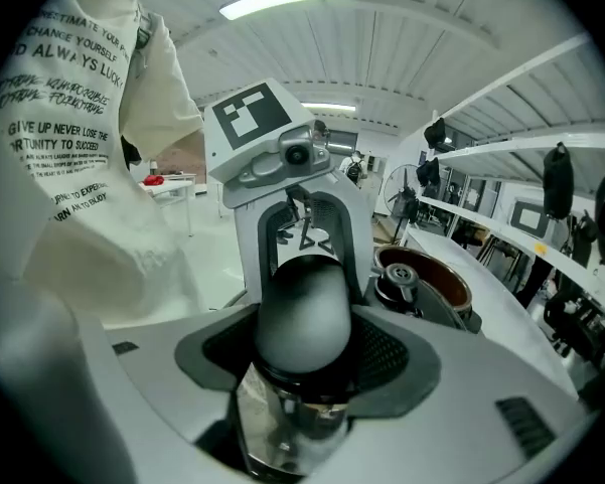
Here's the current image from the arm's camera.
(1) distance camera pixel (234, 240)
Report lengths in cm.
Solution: ~216.6cm
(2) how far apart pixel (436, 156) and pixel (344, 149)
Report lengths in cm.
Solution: ~384.4cm
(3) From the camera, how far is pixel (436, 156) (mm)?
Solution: ~996mm
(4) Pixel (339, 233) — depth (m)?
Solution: ~0.137m
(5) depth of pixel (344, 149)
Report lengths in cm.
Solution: ~419.6cm
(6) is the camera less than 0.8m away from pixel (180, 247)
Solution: No
